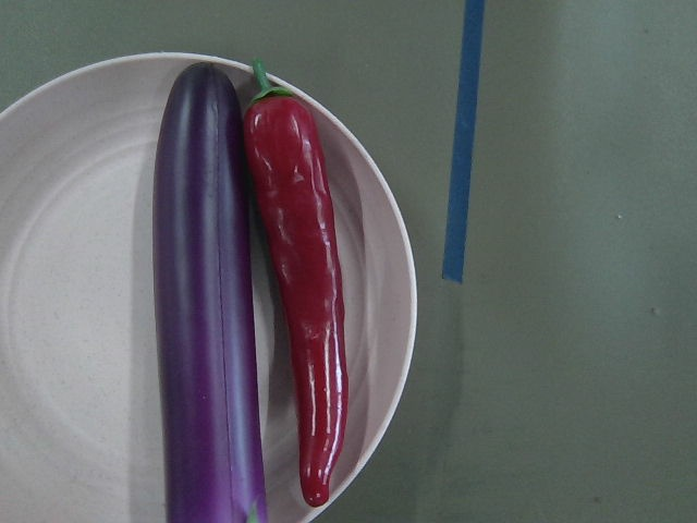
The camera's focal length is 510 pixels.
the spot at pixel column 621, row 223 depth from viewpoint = 25.7 centimetres
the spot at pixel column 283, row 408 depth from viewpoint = 24.5 centimetres
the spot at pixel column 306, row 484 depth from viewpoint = 20.7 centimetres
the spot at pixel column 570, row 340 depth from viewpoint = 25.0 centimetres
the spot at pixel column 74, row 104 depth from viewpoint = 24.2 centimetres
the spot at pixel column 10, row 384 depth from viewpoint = 24.2 centimetres
